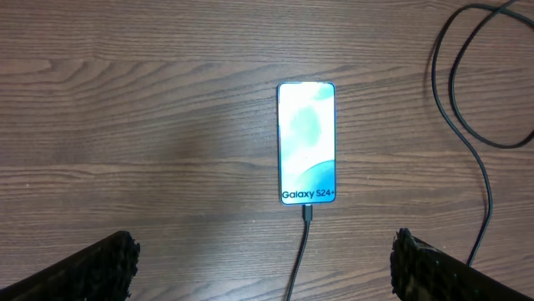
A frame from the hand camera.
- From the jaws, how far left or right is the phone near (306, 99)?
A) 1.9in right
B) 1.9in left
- A
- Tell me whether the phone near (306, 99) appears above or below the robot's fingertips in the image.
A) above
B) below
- A
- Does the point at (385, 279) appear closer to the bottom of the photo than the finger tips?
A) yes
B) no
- A
